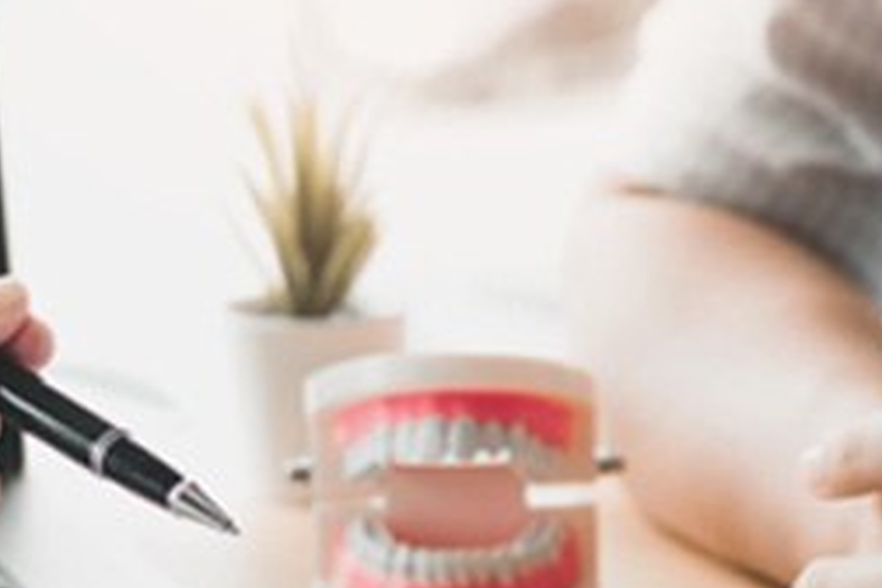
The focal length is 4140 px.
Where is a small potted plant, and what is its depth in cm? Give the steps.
Pixel: (302, 271)
Edges: (278, 488), (323, 99)
Size in pixels = sqrt((323 - 278)^2 + (488 - 99)^2) = 392 px
Actual size: about 12.8 cm
Distance from the camera = focal length * actual size / size in pixels = 4140 * 12.8 / 392 = 135.2 cm
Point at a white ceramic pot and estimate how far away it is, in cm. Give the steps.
Pixel: (285, 376)
Edges: (243, 474), (334, 313)
Size in pixels = sqrt((334 - 243)^2 + (474 - 313)^2) = 185 px
Actual size: about 6.0 cm
Distance from the camera = focal length * actual size / size in pixels = 4140 * 6.0 / 185 = 134.3 cm
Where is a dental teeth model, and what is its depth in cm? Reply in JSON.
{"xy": [453, 505], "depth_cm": 119.5}
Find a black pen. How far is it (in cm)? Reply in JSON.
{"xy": [33, 404], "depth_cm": 106.5}
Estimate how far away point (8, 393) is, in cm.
107.1
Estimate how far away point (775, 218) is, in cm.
144.2
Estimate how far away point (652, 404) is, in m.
1.316
